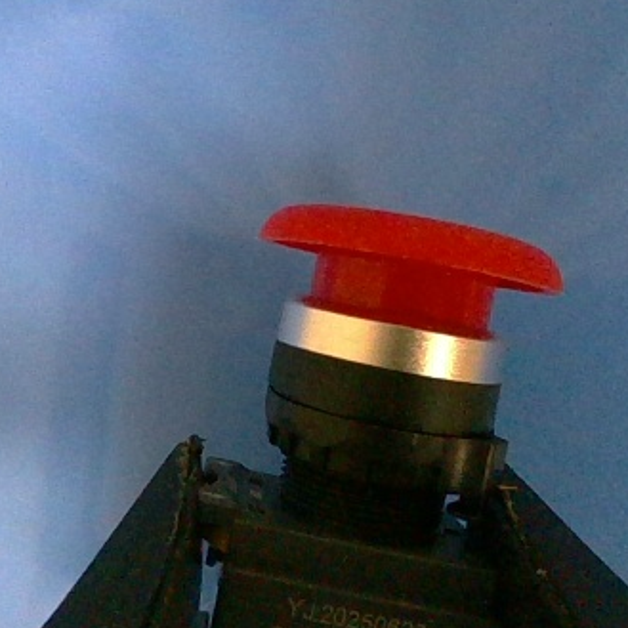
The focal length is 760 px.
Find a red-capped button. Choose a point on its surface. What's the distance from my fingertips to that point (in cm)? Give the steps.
Where the fingertips would meet: at (324, 450), depth ~ 10.2 cm
Red-capped button: at (413, 270), depth ~ 8.4 cm
Forward = object depth - fingertip depth = 8.4 - 10.2 = -1.8 cm
Right of the fingertips ~ 0.8 cm
Down from the fingertips ~ -2.4 cm
Total distance = sqrt(forward**2 + right**2 + down**2) = sqrt((-1.8)**2 + 0.8**2 + (-2.4)**2) = 3.1 cm
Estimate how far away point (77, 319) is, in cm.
13.4
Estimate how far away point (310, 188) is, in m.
0.13
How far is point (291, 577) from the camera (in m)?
0.08
